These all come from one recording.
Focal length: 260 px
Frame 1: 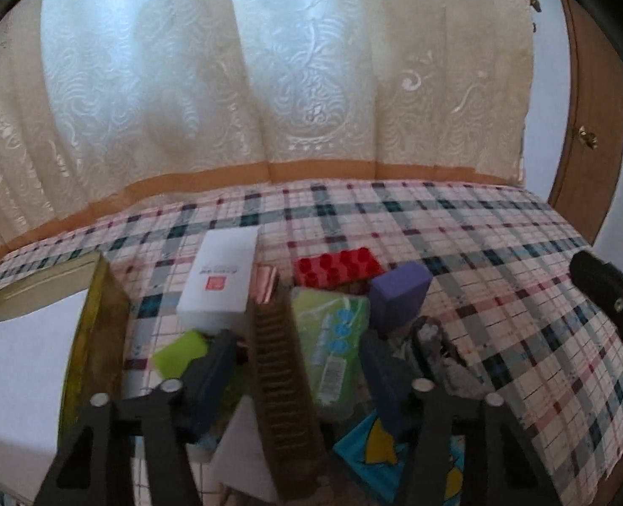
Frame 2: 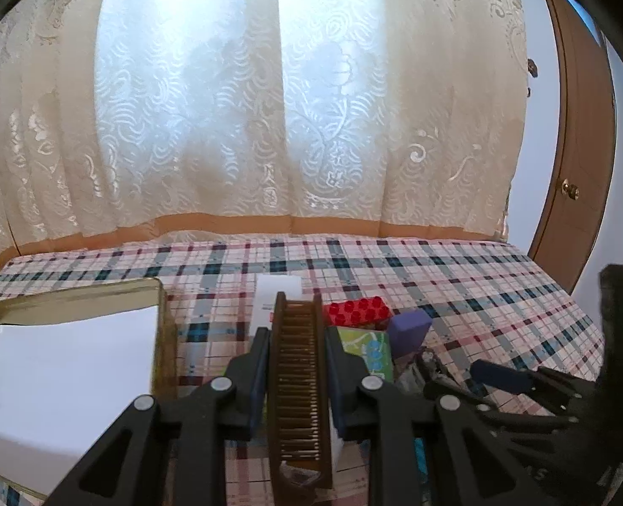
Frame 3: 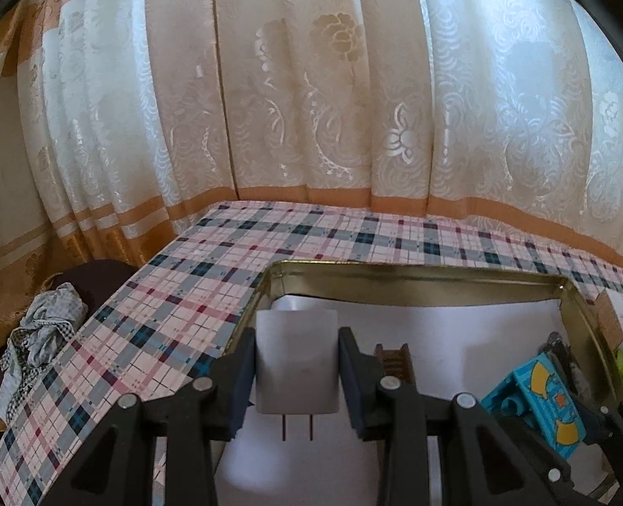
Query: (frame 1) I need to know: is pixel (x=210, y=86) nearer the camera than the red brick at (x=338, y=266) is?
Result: No.
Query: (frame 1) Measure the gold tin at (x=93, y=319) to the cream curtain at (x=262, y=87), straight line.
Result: 28.7 centimeters.
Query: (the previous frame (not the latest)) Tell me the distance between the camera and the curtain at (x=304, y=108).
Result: 30.7 centimeters.
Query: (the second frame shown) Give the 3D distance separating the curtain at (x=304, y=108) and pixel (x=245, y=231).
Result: 20.2 centimeters.
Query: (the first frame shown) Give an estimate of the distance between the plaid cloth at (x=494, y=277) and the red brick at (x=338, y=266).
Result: 15.9 centimeters.
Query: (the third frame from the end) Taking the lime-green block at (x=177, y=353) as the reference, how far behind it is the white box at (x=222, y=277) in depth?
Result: 2.8 centimeters.
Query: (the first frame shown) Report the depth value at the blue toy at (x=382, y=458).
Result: 7.8 centimeters.
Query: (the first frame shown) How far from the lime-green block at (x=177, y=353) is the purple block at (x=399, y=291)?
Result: 13.0 centimeters.
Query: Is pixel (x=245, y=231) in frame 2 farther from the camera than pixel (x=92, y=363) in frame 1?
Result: Yes.
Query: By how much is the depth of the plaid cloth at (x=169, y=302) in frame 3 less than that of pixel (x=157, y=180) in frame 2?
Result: 9.2 centimeters.
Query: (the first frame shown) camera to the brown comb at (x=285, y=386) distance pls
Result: 9.8 centimeters.
